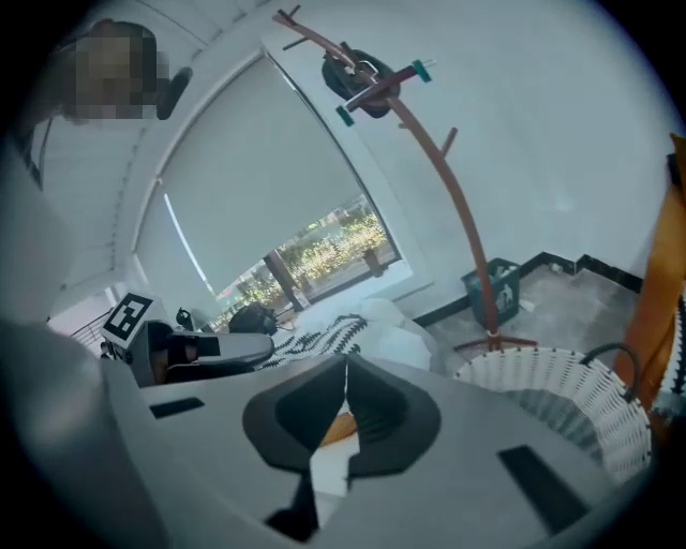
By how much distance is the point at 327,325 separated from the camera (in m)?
0.855

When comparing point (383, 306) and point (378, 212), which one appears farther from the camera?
point (378, 212)

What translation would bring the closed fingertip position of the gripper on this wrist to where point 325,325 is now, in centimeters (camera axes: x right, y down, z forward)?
(-11.2, 22.7, 76.5)

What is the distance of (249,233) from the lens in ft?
3.604

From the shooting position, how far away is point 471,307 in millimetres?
840

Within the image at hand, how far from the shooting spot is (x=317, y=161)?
2.932 feet

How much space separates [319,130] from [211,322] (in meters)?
2.199

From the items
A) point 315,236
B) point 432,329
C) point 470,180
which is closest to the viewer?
point 470,180

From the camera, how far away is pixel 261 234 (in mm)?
1090

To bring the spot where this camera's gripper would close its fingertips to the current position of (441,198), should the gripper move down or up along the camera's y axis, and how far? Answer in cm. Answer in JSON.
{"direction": "up", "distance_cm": 43.5}

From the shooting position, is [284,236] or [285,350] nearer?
[285,350]

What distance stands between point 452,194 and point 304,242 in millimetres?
1051

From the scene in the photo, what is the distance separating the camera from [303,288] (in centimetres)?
134.2

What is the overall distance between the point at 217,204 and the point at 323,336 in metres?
1.321

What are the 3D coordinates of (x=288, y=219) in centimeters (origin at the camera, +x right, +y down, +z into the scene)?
(-39.3, -37.9, 103.0)

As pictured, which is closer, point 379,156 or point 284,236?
point 379,156

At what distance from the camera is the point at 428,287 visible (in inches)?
33.89

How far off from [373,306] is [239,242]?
112.8 centimetres

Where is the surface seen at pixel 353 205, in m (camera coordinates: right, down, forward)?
(0.044, -0.481, 1.063)

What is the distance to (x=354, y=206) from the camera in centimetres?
106.5

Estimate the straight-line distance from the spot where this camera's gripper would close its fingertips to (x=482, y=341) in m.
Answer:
0.690

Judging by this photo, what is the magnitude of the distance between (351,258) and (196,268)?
1.563 metres

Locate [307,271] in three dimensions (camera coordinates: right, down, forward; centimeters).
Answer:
(-32.2, -2.6, 128.8)

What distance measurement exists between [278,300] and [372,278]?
35.00 inches

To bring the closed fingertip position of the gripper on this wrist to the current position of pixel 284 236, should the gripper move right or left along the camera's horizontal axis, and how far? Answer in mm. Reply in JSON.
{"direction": "left", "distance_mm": 428}

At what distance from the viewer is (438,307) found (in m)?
0.888

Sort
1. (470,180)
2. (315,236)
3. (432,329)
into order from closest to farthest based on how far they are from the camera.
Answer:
(470,180), (432,329), (315,236)
